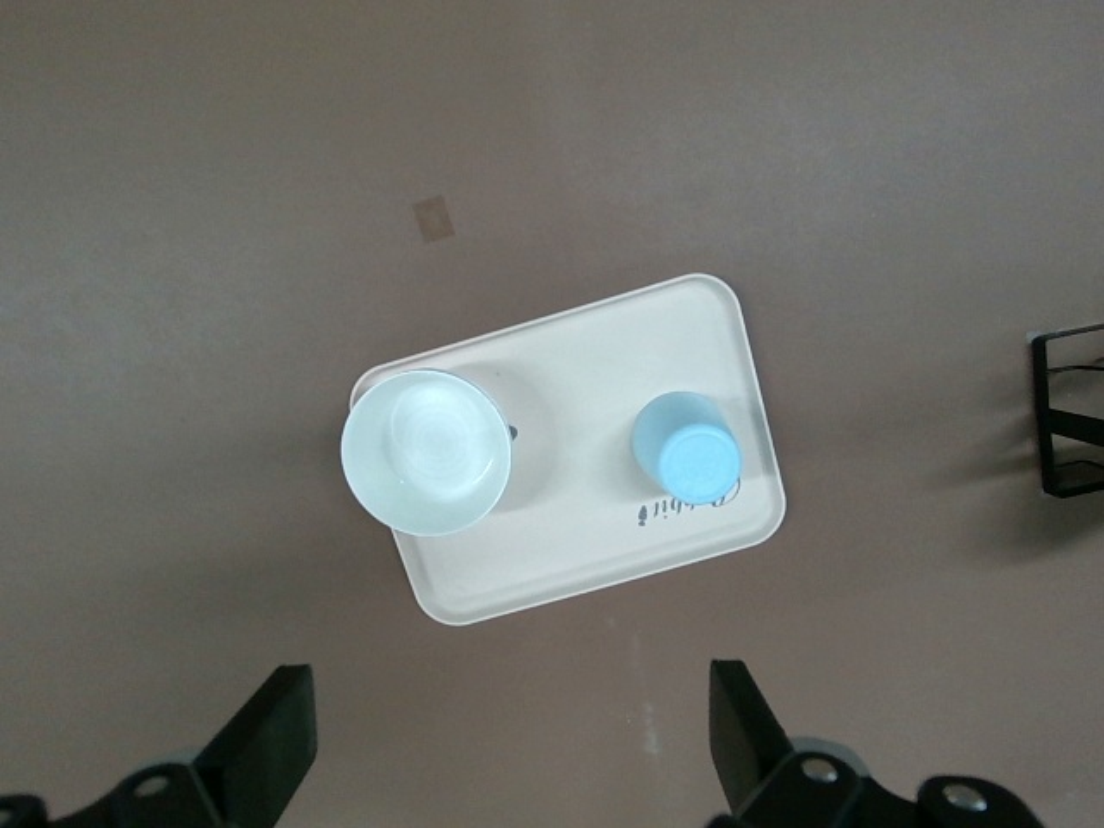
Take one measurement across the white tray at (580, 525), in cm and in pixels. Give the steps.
Actual size: about 22.0 cm
Edge pixels: (535, 321), (612, 583)
Size in the image = sqrt((612 - 535)^2 + (583 - 321)^2) = 273 px
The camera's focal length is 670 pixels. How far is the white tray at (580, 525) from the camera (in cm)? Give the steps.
Distance from the camera = focal length * actual size / size in the image = 670 * 22.0 / 273 = 54.0 cm
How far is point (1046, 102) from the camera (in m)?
0.481
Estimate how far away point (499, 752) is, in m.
0.578
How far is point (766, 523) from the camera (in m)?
0.537
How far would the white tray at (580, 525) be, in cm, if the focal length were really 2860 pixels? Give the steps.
Distance from the camera = focal length * actual size / size in the image = 2860 * 22.0 / 273 = 230.5 cm
